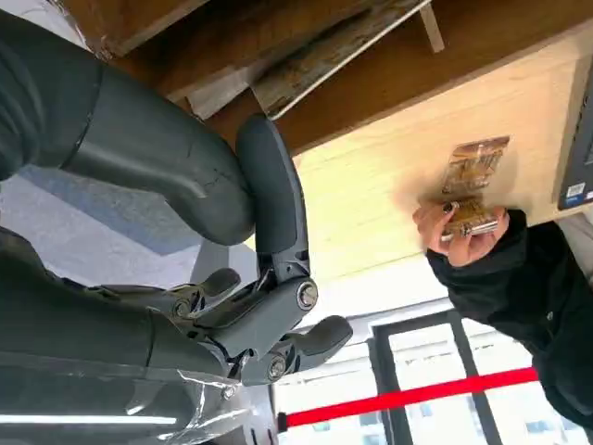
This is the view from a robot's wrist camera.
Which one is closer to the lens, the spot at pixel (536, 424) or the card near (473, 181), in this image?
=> card near (473, 181)
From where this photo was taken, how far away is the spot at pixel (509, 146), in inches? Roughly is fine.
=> 16
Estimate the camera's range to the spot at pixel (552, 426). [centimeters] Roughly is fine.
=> 287
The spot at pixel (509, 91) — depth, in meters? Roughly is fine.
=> 0.34
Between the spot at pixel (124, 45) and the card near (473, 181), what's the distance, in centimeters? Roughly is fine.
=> 41
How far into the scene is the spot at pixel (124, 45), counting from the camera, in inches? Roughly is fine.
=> 5
